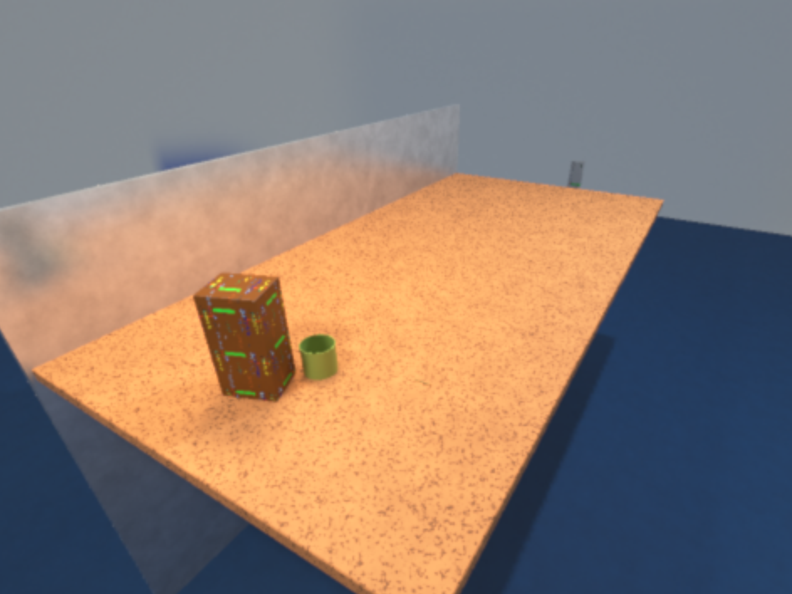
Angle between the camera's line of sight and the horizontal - 28 deg
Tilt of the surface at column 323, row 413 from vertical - 90 deg
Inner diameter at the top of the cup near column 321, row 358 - 6.8 centimetres
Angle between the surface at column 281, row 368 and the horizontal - 90 deg
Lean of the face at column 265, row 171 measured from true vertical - 0 deg
